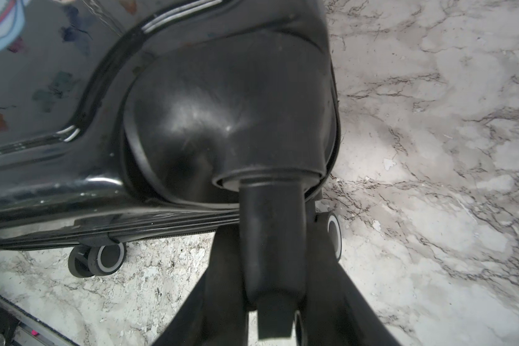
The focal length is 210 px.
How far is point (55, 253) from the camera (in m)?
0.375
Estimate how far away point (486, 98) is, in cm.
27.2
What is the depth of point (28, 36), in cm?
7.2
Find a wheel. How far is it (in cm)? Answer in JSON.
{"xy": [106, 257], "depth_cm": 29.8}
